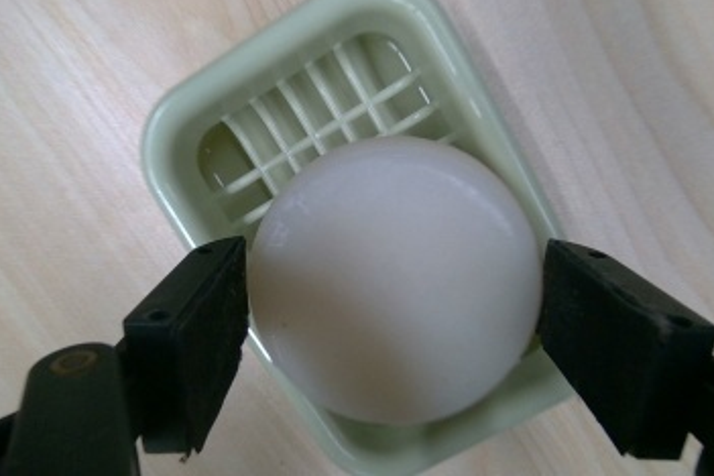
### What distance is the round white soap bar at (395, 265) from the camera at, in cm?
Roughly 7.5 centimetres.

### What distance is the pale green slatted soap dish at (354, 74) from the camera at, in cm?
Roughly 11.8 centimetres.

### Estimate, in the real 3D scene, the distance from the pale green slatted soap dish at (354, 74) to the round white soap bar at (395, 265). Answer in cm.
Roughly 6.4 centimetres.

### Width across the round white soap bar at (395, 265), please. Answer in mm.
Roughly 51 millimetres.

